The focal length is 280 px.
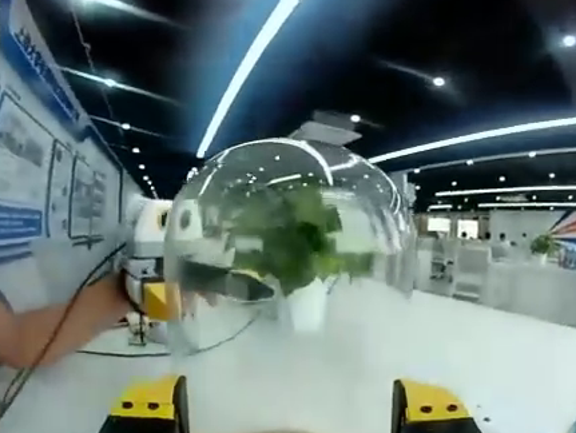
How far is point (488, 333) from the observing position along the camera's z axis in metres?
0.540

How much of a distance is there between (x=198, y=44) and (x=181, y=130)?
6.737 ft

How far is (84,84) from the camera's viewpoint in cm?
265.6

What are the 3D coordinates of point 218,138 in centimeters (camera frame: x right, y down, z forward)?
(-117.6, -134.8, 461.5)

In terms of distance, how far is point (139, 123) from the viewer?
3978 mm

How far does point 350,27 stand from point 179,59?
5.910 ft

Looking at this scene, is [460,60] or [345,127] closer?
[460,60]

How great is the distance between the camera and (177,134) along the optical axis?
14.425 feet

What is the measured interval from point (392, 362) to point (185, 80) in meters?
3.517

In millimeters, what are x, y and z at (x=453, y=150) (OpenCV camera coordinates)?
(2650, -1128, 3934)

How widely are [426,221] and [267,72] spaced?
3991 millimetres

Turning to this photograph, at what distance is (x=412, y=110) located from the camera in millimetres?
3271

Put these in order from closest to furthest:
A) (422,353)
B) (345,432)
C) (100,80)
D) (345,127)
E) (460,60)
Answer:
(345,432) → (422,353) → (460,60) → (100,80) → (345,127)

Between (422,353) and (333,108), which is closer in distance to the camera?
(422,353)

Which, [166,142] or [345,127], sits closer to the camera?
[345,127]

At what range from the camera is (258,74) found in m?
2.993

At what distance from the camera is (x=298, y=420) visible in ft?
0.906

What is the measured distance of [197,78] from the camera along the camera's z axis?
2972 millimetres

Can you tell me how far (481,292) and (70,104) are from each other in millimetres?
4003

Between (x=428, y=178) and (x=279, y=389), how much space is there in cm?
532.5

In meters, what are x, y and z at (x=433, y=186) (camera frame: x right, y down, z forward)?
(2.745, -0.620, 4.857)

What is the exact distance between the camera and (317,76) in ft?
9.775

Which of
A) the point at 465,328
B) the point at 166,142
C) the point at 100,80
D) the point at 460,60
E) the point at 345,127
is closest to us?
the point at 465,328
